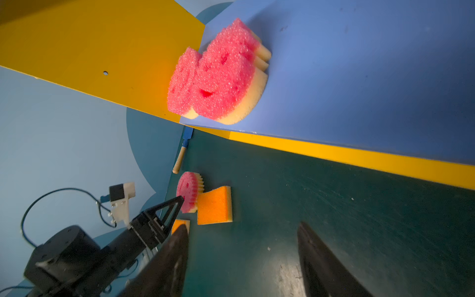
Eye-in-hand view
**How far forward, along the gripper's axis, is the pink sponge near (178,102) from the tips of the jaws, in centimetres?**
18.9

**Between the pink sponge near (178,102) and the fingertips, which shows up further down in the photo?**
The fingertips

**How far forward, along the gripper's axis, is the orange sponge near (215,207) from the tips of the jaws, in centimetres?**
21.4

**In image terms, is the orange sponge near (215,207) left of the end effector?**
Yes

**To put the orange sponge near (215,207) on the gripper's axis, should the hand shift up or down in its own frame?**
down

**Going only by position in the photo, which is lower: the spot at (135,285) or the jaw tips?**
The spot at (135,285)

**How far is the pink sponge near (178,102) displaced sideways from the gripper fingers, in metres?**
left: 0.089

